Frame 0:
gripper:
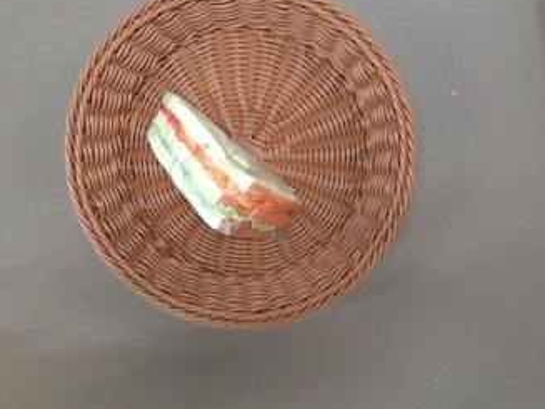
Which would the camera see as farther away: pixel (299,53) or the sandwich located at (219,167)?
pixel (299,53)
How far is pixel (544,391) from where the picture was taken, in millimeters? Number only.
634
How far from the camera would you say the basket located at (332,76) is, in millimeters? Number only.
570
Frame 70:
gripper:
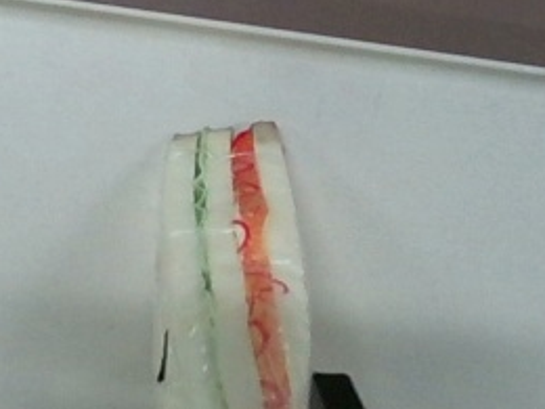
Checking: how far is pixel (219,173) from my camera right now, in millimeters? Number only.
288
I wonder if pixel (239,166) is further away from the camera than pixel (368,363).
No
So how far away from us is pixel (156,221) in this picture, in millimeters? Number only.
347
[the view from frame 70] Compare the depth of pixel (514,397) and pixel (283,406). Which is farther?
pixel (514,397)
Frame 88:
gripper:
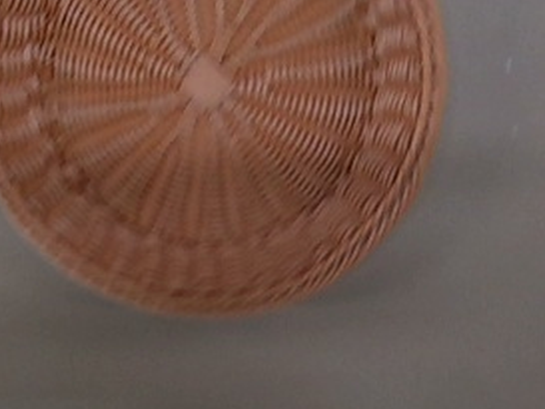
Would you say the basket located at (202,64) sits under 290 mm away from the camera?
No
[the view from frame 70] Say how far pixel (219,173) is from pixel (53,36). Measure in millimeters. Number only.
108
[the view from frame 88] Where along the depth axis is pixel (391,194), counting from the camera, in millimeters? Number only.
482
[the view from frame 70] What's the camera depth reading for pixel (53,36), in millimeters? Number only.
337
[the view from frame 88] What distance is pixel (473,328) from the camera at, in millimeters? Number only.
563
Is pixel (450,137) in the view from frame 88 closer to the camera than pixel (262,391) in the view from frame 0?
Yes
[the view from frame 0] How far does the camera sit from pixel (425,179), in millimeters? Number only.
601
